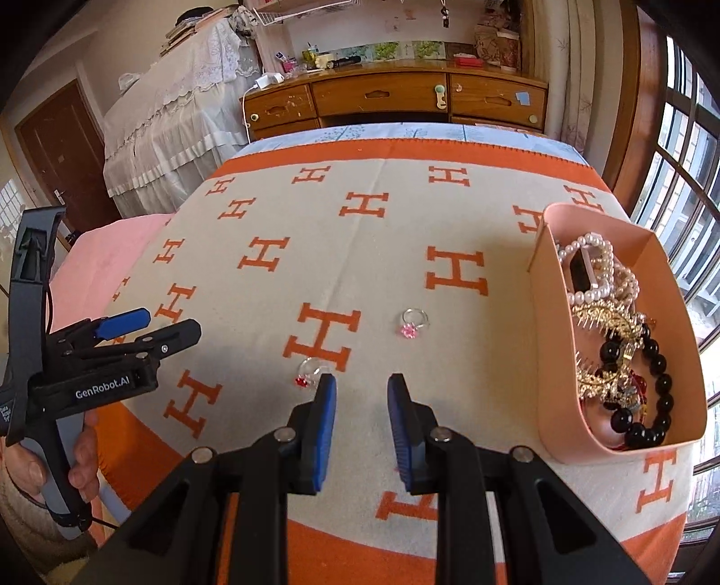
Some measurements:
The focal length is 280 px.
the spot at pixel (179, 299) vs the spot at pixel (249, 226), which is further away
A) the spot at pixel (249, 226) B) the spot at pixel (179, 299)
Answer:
A
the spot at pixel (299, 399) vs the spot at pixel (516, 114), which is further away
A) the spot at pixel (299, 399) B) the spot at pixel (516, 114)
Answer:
B
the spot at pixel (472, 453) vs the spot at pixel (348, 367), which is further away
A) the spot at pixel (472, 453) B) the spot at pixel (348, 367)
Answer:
B
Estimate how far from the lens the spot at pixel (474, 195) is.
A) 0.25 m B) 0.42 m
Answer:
A
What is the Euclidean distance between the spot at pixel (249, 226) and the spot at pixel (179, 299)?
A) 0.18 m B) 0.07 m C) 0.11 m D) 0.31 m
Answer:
C
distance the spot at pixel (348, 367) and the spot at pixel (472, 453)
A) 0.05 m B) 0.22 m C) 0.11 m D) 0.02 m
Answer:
C
